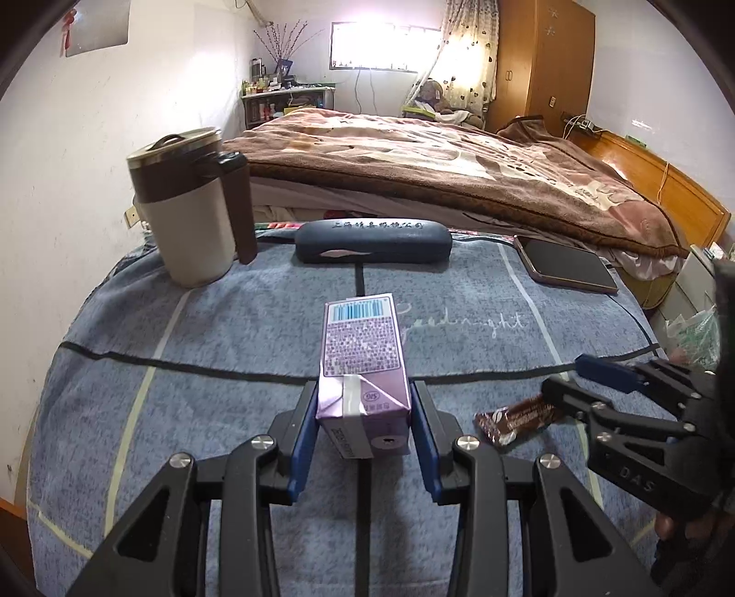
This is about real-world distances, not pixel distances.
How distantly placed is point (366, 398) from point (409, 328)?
0.107 m

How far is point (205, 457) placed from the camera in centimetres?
12.9

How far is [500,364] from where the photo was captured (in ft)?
0.600

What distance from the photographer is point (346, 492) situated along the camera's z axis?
0.126 metres

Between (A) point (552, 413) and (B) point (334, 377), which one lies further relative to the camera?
(A) point (552, 413)

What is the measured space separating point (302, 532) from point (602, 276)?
409 mm

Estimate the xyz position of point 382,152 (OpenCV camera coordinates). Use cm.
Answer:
(5.8, -49.9, 75.4)

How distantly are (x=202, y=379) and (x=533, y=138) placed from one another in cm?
218.1

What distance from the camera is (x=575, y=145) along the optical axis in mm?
1189

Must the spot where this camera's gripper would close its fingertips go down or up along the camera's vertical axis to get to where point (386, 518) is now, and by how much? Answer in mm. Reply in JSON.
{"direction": "down", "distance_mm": 67}

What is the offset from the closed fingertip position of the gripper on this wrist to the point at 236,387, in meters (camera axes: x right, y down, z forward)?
(-0.081, 0.010, 0.033)

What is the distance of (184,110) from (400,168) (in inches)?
59.78

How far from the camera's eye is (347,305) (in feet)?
0.466

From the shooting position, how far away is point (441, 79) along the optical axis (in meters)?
1.769

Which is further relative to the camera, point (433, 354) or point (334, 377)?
point (433, 354)

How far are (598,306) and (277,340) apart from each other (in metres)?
0.326

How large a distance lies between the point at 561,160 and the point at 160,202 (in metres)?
1.778

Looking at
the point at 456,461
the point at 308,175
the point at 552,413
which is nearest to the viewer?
the point at 456,461

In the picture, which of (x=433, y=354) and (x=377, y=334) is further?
(x=433, y=354)

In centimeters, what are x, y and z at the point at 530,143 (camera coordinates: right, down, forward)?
(112.0, -116.5, 139.0)

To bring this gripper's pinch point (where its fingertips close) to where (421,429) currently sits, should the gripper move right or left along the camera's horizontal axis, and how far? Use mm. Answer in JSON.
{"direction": "right", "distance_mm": 20}

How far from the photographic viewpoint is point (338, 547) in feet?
0.343

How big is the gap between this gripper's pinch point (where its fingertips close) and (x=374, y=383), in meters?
0.023

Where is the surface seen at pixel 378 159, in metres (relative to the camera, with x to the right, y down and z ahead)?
(0.040, -0.426, 0.683)

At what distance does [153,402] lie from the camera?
14.6cm

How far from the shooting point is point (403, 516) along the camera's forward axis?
0.117 meters

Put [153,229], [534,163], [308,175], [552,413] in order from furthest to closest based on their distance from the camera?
[534,163], [308,175], [153,229], [552,413]
